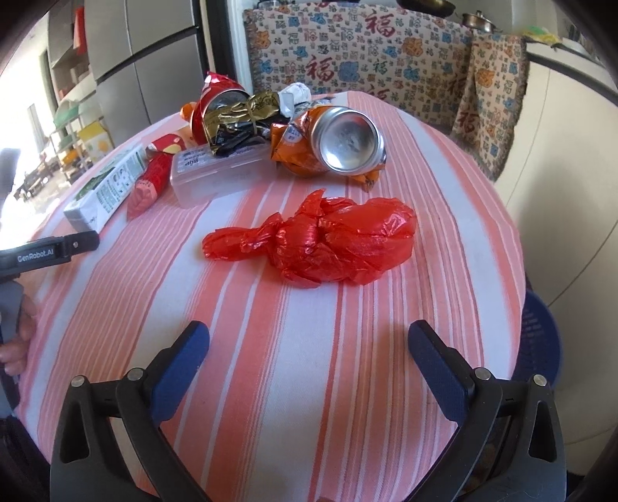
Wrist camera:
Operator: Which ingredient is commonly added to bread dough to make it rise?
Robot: Yeast.
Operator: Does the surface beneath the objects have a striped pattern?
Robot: Yes, the surface is striped.
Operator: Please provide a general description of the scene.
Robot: A table with rounded edges stands in an indoor room, with an assortment of discarded packaging gathered mostly toward its far side. Two gripper fingers with blue pads extend into the foreground, and part of a hand is visible at the left edge. Patterned fabric and pale cabinets appear in the background.
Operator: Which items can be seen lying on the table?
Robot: The table holds a knotted plastic bag, crushed cans, a clear plastic container, a small white box and several crumpled wrappers.
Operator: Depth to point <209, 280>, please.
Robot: It's about 13.8 centimeters away.
